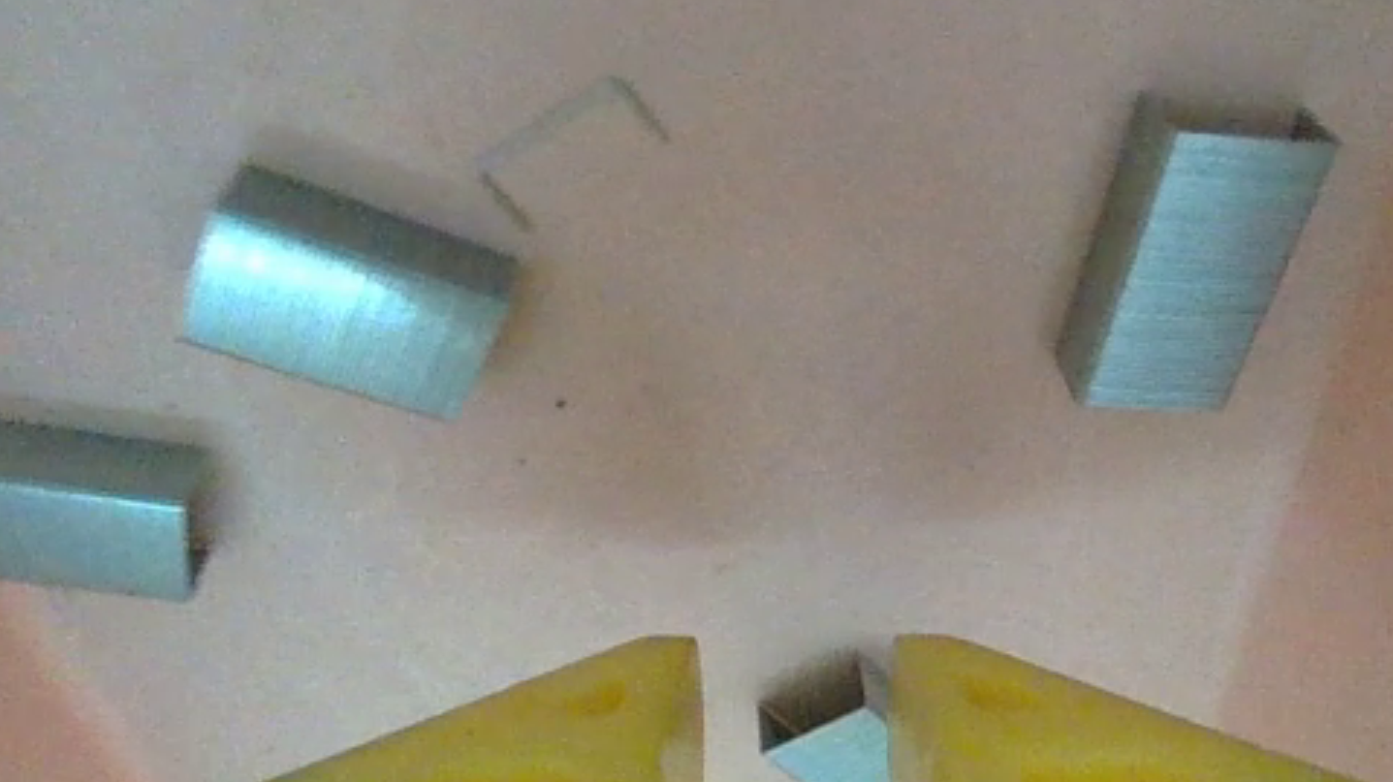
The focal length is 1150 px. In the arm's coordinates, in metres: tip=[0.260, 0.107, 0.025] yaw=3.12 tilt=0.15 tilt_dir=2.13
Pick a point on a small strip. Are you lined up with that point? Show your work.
Small strip: at (833, 757)
Spot straight below the gripper: (779, 569)
Offset right in the picture ≈ 0.005 m
Offset up in the picture ≈ -0.027 m
Picture right, in the arm's axes = (cos(yaw), sin(yaw)) = (cos(3.12), sin(3.12)) = (-1.000, 0.022)
Picture up, in the arm's axes = (-sin(yaw), cos(yaw)) = (-0.022, -1.000)
Move = offset right · picture right + offset up · picture up = 0.005 · (-1.000, 0.022) + (-0.027) · (-0.022, -1.000) = (-0.004, 0.027) m
New position = tip + move = (0.260, 0.107) + (-0.004, 0.027) = (0.256, 0.134) m
Distance to move = √((-0.004)² + 0.027²) = 0.027 m
Lined up (within 0.02 m)? 0.027 ≥ 0.02, so no
